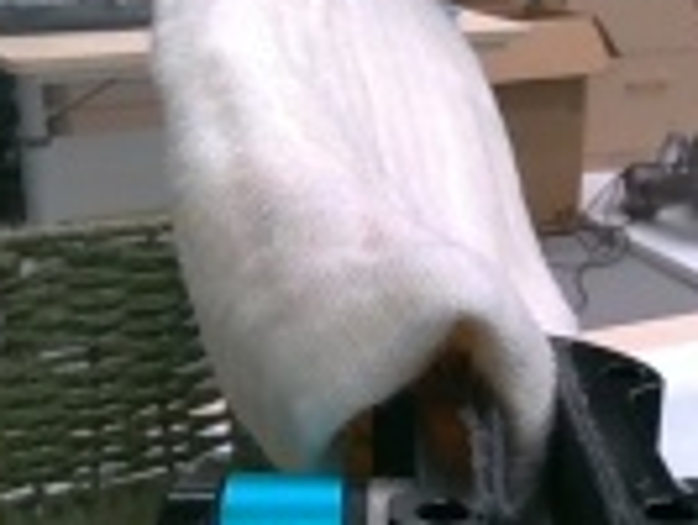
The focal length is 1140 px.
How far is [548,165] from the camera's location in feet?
9.166

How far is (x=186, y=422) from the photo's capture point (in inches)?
19.06

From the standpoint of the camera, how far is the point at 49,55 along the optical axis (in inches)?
60.46

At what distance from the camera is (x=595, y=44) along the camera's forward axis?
2686mm

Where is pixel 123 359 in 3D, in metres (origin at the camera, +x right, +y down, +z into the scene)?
(-0.092, 0.040, 0.468)

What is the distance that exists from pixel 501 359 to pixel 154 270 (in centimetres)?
36.4

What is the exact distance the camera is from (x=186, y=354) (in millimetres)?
477

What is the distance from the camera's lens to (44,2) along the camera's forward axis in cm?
173.8

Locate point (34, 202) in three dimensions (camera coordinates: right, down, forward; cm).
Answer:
(-53.5, -9.8, 198.7)

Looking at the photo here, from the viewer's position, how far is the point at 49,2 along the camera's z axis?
5.705 feet

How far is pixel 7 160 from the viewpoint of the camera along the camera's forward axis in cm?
278.8

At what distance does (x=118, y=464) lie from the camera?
479mm

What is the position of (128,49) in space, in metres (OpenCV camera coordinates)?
(-0.293, -0.280, 1.577)
